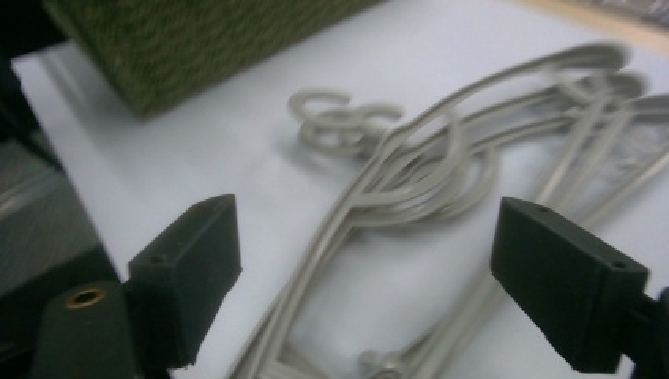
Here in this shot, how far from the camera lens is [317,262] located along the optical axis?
21.1cm

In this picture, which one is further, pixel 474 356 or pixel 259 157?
pixel 259 157

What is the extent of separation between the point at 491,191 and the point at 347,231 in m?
0.113

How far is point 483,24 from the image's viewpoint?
1.276 feet

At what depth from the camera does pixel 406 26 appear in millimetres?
392

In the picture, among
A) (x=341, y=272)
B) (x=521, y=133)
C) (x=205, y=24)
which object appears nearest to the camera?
(x=341, y=272)

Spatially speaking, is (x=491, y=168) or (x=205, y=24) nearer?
(x=491, y=168)

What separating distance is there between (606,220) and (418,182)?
0.132 metres

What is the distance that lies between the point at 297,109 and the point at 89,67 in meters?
0.246

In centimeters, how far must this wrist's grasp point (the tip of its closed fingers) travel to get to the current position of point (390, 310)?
11.4

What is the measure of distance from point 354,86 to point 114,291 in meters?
0.299

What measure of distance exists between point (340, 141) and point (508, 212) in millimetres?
200

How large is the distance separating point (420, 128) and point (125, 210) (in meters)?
0.241

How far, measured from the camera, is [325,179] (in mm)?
265

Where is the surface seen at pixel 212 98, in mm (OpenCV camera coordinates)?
(-116, -86, 326)

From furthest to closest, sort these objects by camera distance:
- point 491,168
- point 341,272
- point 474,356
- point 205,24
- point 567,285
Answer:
point 205,24
point 491,168
point 341,272
point 474,356
point 567,285

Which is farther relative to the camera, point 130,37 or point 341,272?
point 130,37

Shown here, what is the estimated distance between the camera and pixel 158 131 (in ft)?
0.994

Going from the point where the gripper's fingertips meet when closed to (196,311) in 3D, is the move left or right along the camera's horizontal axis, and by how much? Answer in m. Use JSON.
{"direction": "left", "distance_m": 0.039}

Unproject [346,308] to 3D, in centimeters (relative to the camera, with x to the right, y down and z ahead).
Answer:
(0.7, 7.1, 20.5)

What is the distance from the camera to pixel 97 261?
33.1 cm

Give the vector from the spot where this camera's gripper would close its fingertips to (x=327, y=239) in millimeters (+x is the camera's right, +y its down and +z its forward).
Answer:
(-13, 25, 103)

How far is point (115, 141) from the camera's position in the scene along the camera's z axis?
29.8cm

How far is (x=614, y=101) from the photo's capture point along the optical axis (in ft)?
0.901

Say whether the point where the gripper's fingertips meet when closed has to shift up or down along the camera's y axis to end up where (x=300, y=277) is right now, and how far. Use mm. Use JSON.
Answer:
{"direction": "down", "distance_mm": 47}

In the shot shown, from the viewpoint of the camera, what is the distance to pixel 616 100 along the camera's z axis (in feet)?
0.906

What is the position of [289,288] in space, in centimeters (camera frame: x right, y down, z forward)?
(-2.6, 5.8, 20.4)
